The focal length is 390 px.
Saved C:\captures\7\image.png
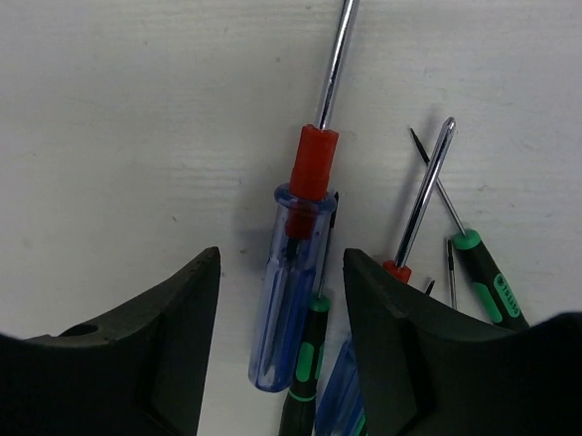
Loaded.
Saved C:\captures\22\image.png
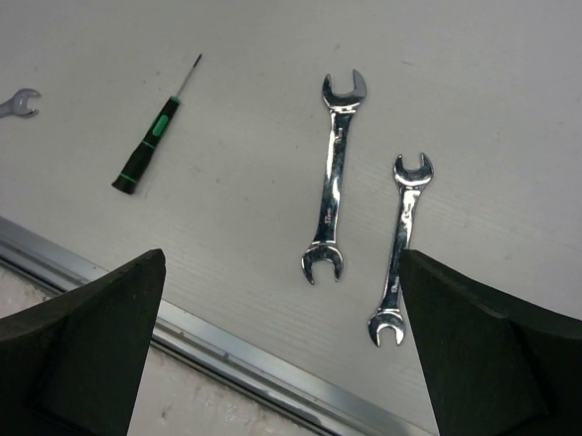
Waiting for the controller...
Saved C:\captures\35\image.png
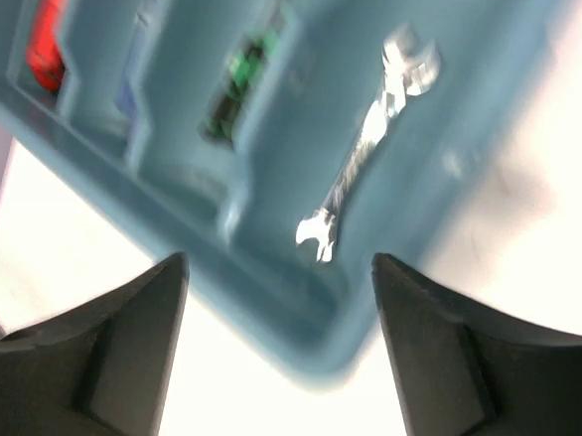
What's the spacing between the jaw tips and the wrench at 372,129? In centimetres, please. 17.1 centimeters.
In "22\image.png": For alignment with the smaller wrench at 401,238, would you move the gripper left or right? Right.
